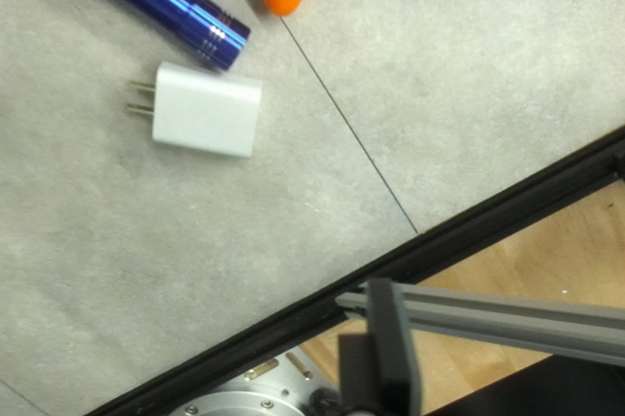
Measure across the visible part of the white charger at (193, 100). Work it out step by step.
Physical size ≈ 3.9 cm
Edge pixels: (185, 146), (199, 71)
Apparent size = √((199 − 185)² + (146 − 71)²) = 76 px
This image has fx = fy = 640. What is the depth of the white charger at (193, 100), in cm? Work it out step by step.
Depth = focal length × physical size ÷ apparent size = 640 × 3.9 ÷ 76 = 32.8 cm
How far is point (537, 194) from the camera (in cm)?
37.9
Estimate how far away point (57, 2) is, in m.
0.314
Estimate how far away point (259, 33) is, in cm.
32.9
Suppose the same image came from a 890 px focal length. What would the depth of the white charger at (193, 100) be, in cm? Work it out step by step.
Depth = focal length × physical size ÷ apparent size = 890 × 3.9 ÷ 76 = 45.7 cm
